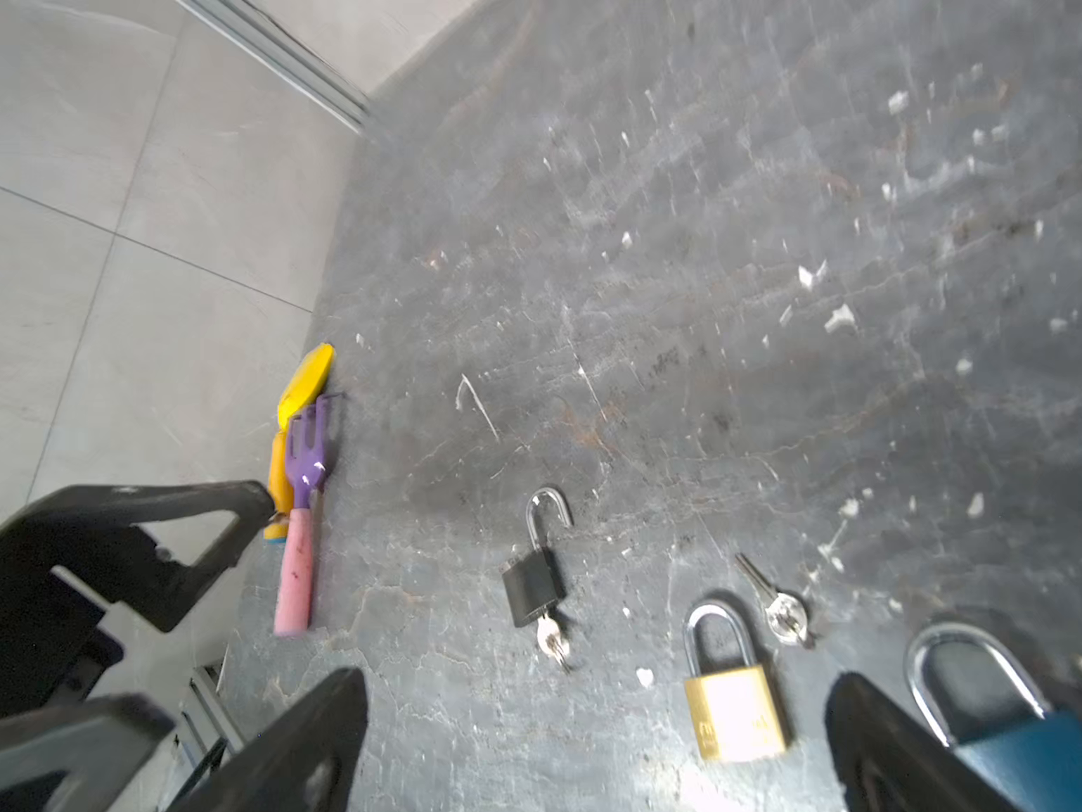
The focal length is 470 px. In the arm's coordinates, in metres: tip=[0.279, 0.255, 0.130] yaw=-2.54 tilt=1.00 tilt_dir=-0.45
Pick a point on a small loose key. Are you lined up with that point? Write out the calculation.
Small loose key: at (778, 611)
Going straight down, the gripper lands at: (782, 649)
Offset right in the picture ≈ 0.001 m
Offset up in the picture ≈ 0.014 m
Picture right, in the arm's axes = (cos(yaw), sin(yaw)) = (cos(-2.54), sin(-2.54)) = (-0.824, -0.566)
Picture up, in the arm's axes = (-sin(yaw), cos(yaw)) = (0.566, -0.824)
Move = offset right × picture right + offset up × picture up = 0.001 × (-0.824, -0.566) + 0.014 × (0.566, -0.824) = (0.007, -0.012) m
Target = tip + move = (0.279, 0.255) + (0.007, -0.012) = (0.286, 0.243) m
Length of the move = √(0.007² + (-0.012)²) = 0.014 m
Lined up (within 0.02 m)? 0.014 < 0.02, so yes
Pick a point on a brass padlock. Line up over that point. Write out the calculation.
Brass padlock: at (734, 706)
Going straight down, the gripper lands at: (782, 649)
Offset right in the picture ≈ -0.017 m
Offset up in the picture ≈ -0.018 m
Picture right, in the arm's axes = (cos(yaw), sin(yaw)) = (cos(-2.54), sin(-2.54)) = (-0.824, -0.566)
Picture up, in the arm's axes = (-sin(yaw), cos(yaw)) = (0.566, -0.824)
Move = offset right × picture right + offset up × picture up = -0.017 × (-0.824, -0.566) + (-0.018) × (0.566, -0.824) = (0.004, 0.024) m
Target = tip + move = (0.279, 0.255) + (0.004, 0.024) = (0.283, 0.279) m
Length of the move = √(0.004² + 0.024²) = 0.024 m
Lined up to begin with (within 0.02 m)? 0.024 ≥ 0.02, so no
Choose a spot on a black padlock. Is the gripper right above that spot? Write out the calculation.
Black padlock: at (533, 585)
Going straight down, the gripper lands at: (782, 649)
Offset right in the picture ≈ -0.123 m
Offset up in the picture ≈ 0.026 m
Picture right, in the arm's axes = (cos(yaw), sin(yaw)) = (cos(-2.54), sin(-2.54)) = (-0.824, -0.566)
Picture up, in the arm's axes = (-sin(yaw), cos(yaw)) = (0.566, -0.824)
Move = offset right × picture right + offset up × picture up = -0.123 × (-0.824, -0.566) + 0.026 × (0.566, -0.824) = (0.116, 0.048) m
Target = tip + move = (0.279, 0.255) + (0.116, 0.048) = (0.395, 0.303) m
Length of the move = √(0.116² + 0.048²) = 0.126 m
Lined up (within 0.02 m)? 0.126 ≥ 0.02, so no
